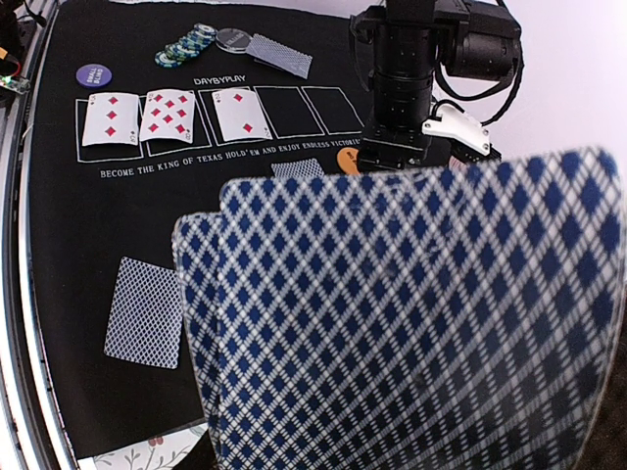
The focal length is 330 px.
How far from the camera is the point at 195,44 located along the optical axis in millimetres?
398

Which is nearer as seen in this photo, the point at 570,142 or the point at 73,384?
the point at 73,384

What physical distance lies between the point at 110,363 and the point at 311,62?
0.500 m

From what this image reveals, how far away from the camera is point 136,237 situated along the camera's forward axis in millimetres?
267

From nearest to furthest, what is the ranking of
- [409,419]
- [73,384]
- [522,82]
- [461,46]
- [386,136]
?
[409,419], [73,384], [461,46], [386,136], [522,82]

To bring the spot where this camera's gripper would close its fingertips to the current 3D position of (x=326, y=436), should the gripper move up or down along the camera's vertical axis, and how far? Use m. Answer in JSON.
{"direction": "up", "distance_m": 0.017}

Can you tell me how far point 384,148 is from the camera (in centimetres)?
29.6

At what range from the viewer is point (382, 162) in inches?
12.13

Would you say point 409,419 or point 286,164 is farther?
point 286,164

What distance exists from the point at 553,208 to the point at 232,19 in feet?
1.957

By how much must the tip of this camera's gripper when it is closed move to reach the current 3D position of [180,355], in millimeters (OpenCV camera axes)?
(-110, 46, 148)

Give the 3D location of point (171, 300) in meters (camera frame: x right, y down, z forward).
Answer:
(-0.120, 0.055, 0.258)

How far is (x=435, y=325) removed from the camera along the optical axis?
0.046 m

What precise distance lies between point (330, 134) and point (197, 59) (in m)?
0.217

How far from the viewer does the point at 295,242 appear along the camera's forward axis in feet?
0.165

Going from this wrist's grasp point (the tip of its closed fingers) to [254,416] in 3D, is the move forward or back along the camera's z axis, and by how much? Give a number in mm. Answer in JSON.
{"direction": "back", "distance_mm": 42}

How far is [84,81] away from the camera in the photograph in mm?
301

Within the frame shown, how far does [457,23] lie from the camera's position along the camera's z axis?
0.691 ft

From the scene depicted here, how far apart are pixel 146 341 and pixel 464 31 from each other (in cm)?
35.2

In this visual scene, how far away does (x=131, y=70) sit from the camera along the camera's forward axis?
0.347 meters

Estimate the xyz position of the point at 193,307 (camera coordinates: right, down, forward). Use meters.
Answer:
(-0.021, 0.013, 0.055)

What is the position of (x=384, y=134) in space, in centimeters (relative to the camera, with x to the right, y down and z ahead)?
(6.4, -9.2, 29.8)

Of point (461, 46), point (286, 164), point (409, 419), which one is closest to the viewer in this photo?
point (409, 419)

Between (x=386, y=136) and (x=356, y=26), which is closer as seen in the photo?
(x=356, y=26)

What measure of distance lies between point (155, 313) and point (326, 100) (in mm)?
370

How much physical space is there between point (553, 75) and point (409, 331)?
63.0 cm

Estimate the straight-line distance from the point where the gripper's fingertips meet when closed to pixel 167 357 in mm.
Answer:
190
